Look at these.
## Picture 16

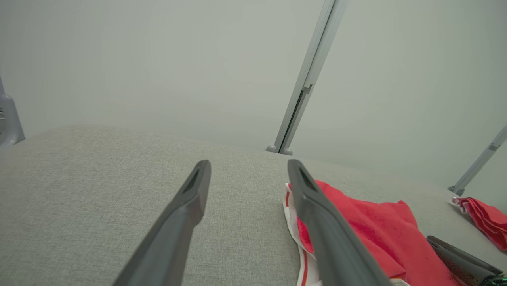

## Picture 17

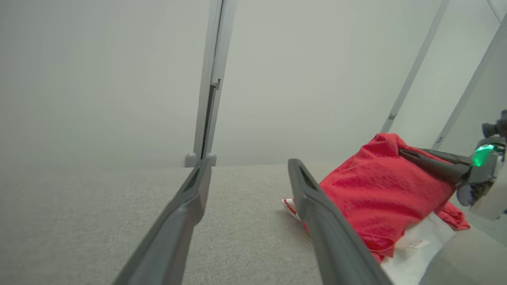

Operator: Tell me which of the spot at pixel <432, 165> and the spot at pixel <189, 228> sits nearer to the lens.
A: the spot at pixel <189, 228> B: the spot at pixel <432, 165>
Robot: A: the spot at pixel <189, 228>
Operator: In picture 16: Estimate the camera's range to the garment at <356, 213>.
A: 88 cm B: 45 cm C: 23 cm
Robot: C: 23 cm
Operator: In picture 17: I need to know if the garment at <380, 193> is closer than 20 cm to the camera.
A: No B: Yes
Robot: A: No
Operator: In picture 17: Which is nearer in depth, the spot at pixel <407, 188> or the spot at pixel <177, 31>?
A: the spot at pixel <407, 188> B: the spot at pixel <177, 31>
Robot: A: the spot at pixel <407, 188>
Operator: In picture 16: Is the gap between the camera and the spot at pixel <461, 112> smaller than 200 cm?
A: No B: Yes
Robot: B: Yes
